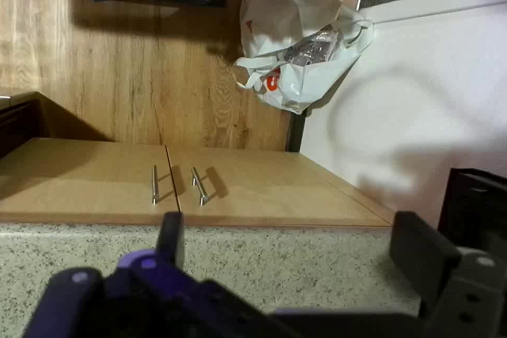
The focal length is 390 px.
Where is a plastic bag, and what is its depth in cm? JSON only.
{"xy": [306, 36], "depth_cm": 92.1}
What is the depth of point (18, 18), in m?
1.164
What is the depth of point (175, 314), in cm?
9.3
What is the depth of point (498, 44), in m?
0.604
